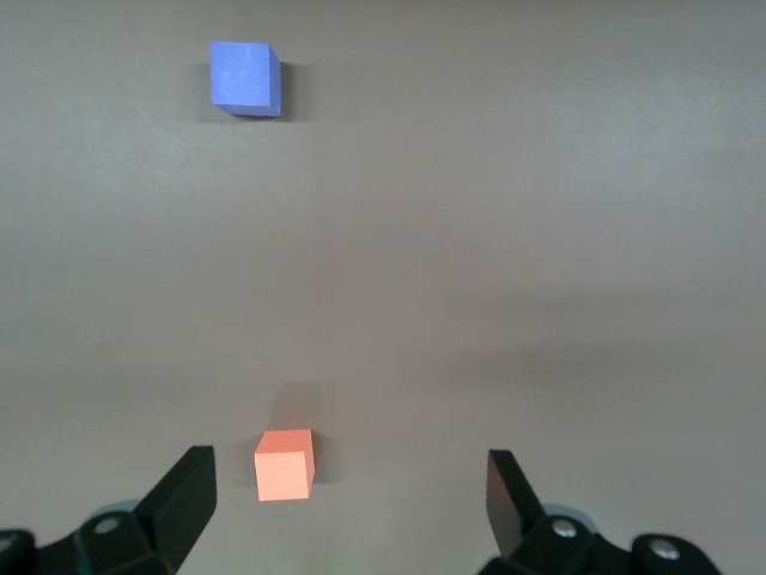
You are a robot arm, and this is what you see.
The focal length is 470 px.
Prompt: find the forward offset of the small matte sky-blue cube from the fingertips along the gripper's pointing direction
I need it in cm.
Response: 33.3 cm.

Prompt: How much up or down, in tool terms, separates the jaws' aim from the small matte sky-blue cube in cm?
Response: 24.3 cm up.

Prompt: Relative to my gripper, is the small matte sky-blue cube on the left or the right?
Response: Left.

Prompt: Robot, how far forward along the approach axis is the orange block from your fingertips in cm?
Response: 37.3 cm.

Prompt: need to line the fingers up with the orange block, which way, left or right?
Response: Left.

